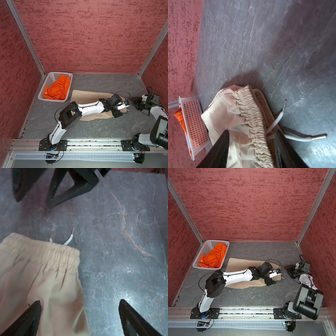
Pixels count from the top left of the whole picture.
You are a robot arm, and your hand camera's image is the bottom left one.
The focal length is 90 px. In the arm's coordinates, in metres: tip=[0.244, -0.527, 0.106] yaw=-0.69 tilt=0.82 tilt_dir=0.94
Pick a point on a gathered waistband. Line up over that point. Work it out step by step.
Gathered waistband: pixel (48, 249)
Where the gripper would land: (81, 299)
Offset right in the picture ≈ -0.057 m
Offset up in the picture ≈ 0.077 m
Picture right, in the arm's axes = (cos(yaw), sin(yaw)) = (cos(-0.69), sin(-0.69)) = (0.771, -0.637)
Picture up, in the arm's axes = (-sin(yaw), cos(yaw)) = (0.637, 0.771)
Move = offset right × picture right + offset up × picture up = -0.057 × (0.771, -0.637) + 0.077 × (0.637, 0.771) = (0.005, 0.096) m
Target = tip + move = (0.244, -0.527) + (0.005, 0.096) = (0.249, -0.431) m
Distance to move = √(0.005² + 0.096²) = 0.096 m
Lined up before the move (within 0.02 m)? 0.096 ≥ 0.02, so no
